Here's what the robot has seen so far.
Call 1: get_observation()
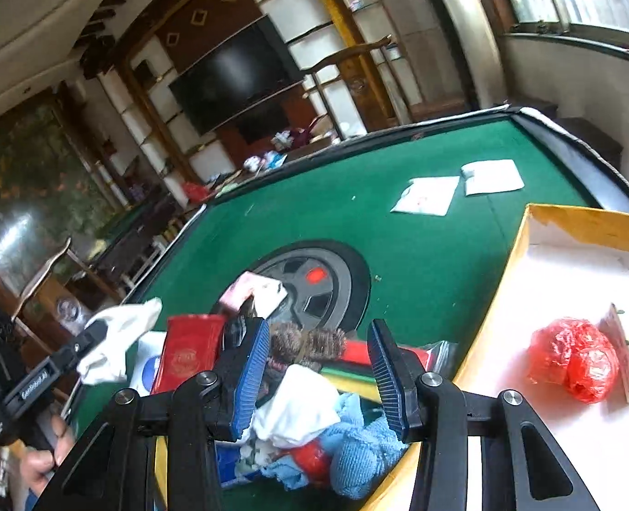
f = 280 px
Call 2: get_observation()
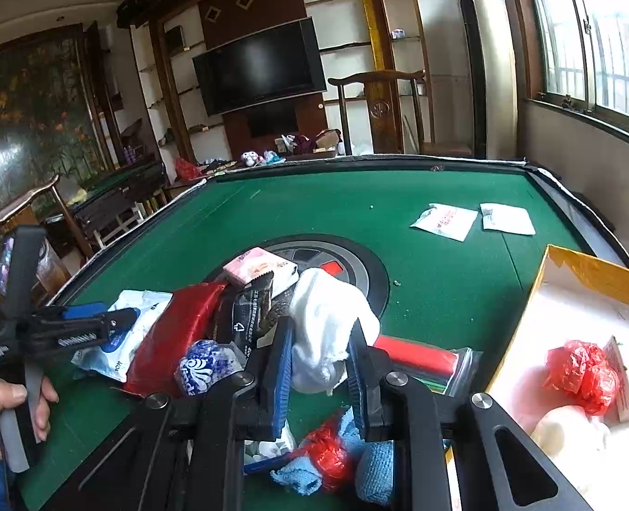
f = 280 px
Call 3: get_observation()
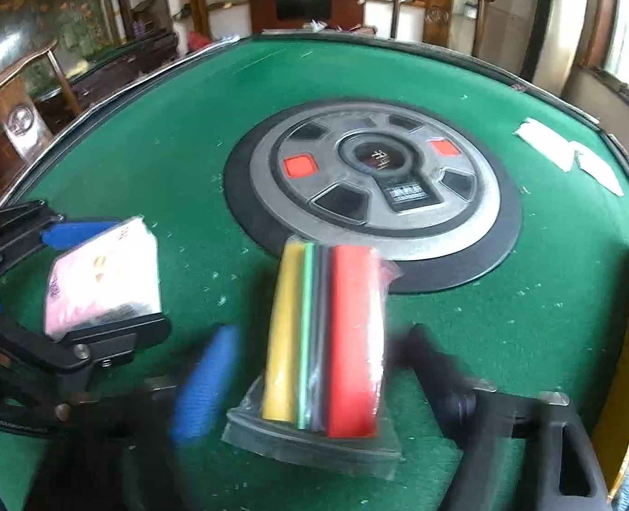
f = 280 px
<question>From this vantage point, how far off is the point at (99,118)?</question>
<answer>28.3 cm</answer>
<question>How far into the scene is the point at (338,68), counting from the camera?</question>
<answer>31.0 cm</answer>
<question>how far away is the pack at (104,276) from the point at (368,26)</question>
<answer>230.7 cm</answer>
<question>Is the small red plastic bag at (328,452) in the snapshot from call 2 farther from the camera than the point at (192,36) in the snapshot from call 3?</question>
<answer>nope</answer>
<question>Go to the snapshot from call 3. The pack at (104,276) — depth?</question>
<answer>10.9 cm</answer>
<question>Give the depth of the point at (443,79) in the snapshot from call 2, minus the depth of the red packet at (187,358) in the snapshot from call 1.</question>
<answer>147.1 cm</answer>
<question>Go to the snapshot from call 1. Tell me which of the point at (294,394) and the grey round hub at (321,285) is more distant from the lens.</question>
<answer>the grey round hub at (321,285)</answer>
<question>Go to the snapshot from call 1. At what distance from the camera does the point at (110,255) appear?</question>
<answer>152.6 cm</answer>
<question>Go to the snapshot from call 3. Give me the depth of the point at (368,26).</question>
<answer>156.9 cm</answer>
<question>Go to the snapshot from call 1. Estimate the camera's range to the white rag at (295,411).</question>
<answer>15.2 cm</answer>
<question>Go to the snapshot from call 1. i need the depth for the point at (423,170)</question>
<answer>40.4 cm</answer>
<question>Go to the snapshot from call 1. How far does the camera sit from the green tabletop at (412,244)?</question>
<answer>29.8 cm</answer>
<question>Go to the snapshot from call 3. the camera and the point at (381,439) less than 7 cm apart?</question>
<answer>nope</answer>
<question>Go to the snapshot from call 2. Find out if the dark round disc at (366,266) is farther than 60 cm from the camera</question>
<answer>nope</answer>
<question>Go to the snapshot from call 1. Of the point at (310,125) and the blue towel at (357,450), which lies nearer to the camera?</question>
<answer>the blue towel at (357,450)</answer>
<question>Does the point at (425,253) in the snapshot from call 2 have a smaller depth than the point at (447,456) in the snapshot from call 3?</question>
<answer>nope</answer>
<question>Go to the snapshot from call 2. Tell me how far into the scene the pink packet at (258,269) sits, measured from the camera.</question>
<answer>30.2 cm</answer>
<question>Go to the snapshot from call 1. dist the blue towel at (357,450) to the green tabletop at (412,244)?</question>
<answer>22.6 cm</answer>
